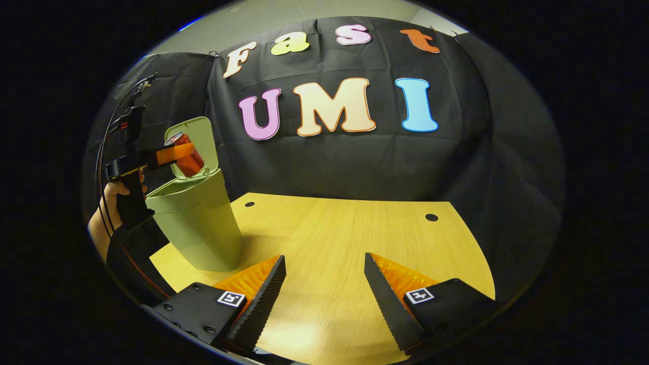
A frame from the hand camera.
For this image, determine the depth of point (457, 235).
About 433 mm.
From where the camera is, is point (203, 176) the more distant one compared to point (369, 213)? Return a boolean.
False
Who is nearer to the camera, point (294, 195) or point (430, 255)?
Point (430, 255).
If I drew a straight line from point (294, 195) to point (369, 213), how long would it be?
About 421 mm.
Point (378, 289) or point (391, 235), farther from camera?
Point (391, 235).
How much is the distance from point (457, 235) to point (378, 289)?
About 552 mm.
